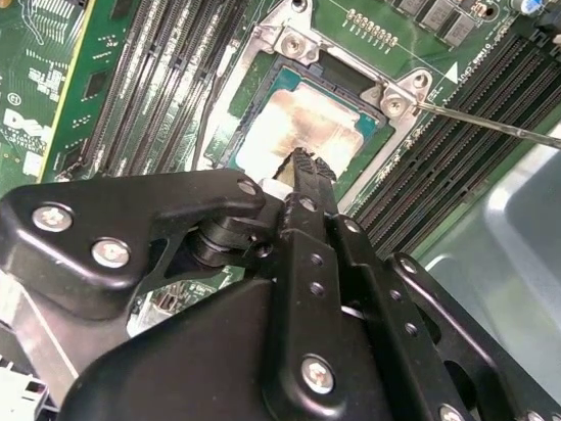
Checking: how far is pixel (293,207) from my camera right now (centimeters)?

11.7 centimeters

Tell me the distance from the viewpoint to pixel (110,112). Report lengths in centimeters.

16.2 centimeters

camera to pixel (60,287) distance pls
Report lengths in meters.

0.064 meters

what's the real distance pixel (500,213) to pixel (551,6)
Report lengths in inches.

3.3 inches

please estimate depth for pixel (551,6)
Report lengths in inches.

5.4 inches

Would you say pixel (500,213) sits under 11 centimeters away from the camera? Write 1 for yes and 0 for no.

0

